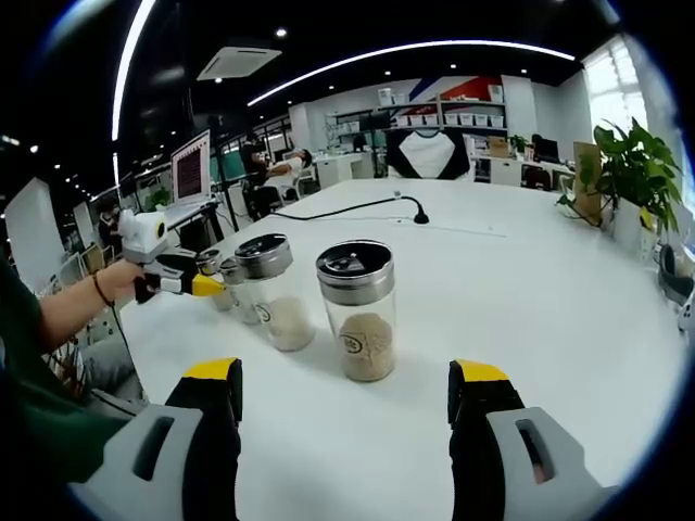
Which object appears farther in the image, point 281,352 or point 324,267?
point 281,352

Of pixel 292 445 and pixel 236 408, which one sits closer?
pixel 236 408

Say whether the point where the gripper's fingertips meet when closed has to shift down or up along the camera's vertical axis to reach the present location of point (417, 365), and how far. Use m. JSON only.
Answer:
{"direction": "down", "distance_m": 0.048}

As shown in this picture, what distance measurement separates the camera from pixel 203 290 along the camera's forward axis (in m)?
0.271

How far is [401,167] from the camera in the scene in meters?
1.166

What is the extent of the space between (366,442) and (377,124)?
409.5cm

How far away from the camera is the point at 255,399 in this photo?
0.182m

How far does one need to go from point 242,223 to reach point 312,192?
65.31 inches

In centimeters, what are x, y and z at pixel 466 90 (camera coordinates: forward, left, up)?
(330.1, -253.3, 353.7)

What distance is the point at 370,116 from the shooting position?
3376 millimetres

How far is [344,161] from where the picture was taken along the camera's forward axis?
11.126 feet

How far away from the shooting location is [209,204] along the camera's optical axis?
24.36 inches

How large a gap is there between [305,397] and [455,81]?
18.335 feet

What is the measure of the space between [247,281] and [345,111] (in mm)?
5947

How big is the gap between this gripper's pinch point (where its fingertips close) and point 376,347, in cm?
4.7

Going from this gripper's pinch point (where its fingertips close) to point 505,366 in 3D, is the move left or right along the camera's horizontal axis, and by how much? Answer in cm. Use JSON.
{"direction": "right", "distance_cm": 14.7}

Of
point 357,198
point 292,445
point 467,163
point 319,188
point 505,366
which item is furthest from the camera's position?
point 319,188

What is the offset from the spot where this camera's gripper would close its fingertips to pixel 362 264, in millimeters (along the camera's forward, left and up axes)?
(21, 0, 52)

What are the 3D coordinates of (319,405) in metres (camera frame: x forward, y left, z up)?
(0.176, 0.023, -0.131)

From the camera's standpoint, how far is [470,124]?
135.51 inches

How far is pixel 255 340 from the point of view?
25.9cm

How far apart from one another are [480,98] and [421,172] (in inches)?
165.35

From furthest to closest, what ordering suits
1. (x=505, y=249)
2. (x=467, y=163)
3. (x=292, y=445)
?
(x=467, y=163) > (x=505, y=249) > (x=292, y=445)

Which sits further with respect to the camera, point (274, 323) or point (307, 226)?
point (307, 226)

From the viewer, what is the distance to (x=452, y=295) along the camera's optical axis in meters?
0.278

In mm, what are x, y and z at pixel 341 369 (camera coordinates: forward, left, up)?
(210, 4, -110)

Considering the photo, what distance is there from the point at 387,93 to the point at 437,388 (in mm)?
5487
